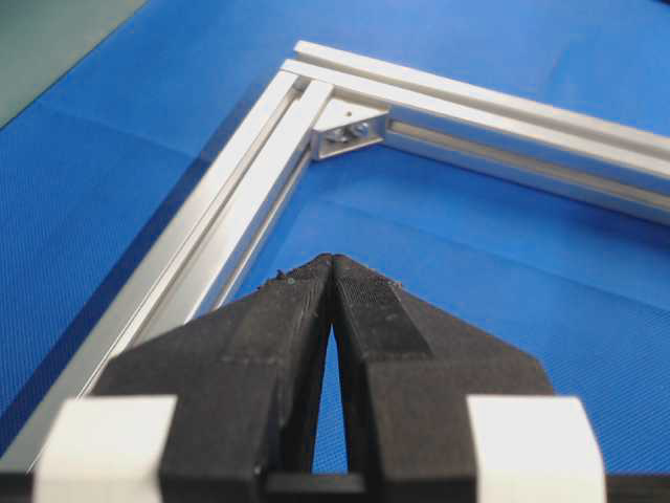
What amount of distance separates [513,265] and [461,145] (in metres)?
0.06

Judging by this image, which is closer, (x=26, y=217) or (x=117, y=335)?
(x=117, y=335)

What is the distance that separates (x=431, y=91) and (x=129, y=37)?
0.580ft

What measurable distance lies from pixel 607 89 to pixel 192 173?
0.762ft

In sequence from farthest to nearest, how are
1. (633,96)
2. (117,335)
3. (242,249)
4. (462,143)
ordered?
(633,96)
(462,143)
(242,249)
(117,335)

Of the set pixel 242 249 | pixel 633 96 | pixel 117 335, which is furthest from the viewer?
pixel 633 96

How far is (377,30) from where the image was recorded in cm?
38.5

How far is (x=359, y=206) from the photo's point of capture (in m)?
0.30

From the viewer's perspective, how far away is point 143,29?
0.37 meters

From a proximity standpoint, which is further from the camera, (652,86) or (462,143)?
(652,86)

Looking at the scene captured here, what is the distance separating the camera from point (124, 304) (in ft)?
0.72

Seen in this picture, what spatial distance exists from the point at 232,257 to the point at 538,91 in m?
0.21

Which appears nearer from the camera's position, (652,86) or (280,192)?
(280,192)

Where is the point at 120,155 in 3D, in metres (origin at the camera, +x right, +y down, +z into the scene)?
(-0.094, -0.042, 0.309)

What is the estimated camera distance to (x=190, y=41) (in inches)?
14.53

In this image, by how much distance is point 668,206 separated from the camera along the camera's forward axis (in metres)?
0.28

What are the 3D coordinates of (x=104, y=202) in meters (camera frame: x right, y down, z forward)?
(-0.095, -0.019, 0.290)

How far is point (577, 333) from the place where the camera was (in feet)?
0.86

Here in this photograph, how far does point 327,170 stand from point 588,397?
5.78 inches

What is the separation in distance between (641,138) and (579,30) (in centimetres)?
14.7

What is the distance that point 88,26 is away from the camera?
36.7cm

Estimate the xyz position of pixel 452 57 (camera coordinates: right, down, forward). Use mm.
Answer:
(73, -107, 375)

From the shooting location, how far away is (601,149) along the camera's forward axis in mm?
283
